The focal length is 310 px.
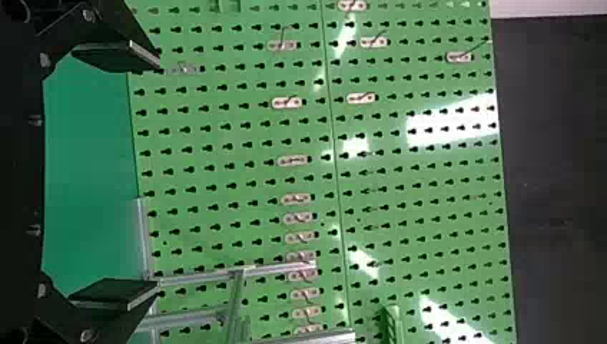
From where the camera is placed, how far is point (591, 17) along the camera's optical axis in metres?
1.015

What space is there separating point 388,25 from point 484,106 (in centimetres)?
36.2

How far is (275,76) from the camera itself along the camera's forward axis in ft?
2.622

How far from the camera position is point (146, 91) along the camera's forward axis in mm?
747

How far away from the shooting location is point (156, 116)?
75.3 centimetres

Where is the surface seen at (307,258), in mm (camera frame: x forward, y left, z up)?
(809, -12, -221)

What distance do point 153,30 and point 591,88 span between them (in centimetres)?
135.4

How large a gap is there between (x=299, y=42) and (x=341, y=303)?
700mm

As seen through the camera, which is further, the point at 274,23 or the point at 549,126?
the point at 549,126

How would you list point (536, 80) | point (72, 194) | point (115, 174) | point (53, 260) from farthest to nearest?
point (536, 80) > point (115, 174) > point (72, 194) > point (53, 260)

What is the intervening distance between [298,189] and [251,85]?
11.61 inches

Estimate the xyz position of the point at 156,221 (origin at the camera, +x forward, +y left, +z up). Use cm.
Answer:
(75.6, 35.8, -11.6)

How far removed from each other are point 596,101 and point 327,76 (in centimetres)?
93.5

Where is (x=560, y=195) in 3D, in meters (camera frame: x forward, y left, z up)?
(1.009, -0.851, -0.071)

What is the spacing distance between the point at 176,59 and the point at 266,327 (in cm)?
71.7

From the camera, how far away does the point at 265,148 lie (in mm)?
795

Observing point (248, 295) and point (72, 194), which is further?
point (248, 295)

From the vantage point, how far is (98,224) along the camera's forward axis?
0.554 metres

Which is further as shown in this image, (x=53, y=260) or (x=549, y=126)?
(x=549, y=126)

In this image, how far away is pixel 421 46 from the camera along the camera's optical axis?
33.72 inches

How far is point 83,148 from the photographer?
1.717ft

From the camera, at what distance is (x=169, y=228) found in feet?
2.496

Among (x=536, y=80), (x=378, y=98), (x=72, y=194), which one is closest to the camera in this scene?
(x=72, y=194)
